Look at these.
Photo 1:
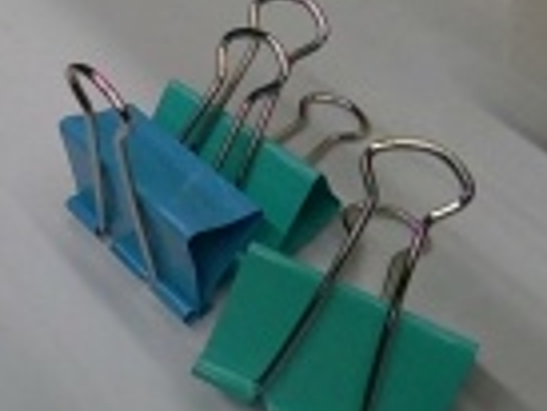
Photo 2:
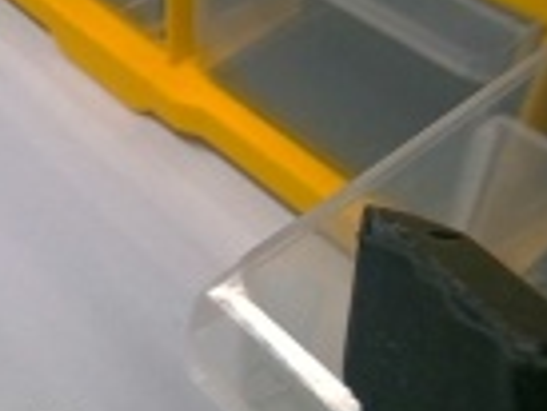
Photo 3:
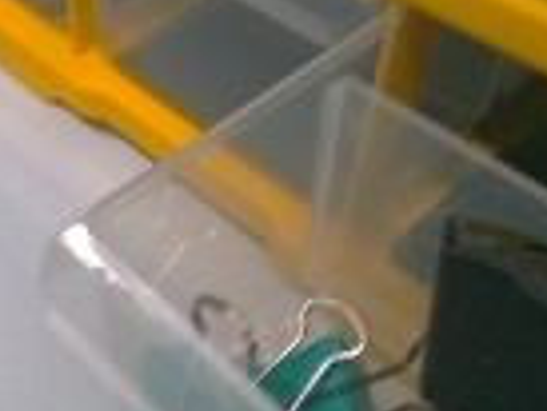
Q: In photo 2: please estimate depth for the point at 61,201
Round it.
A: Approximately 0.29 meters.
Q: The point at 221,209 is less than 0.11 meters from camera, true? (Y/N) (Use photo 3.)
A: N.
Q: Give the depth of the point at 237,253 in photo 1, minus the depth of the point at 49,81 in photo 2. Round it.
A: -0.16 meters.
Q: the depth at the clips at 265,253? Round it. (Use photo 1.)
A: Approximately 0.16 meters.
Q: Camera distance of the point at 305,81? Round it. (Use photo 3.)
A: Approximately 0.18 meters.
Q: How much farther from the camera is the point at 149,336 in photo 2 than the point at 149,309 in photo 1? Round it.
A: 0.08 meters.
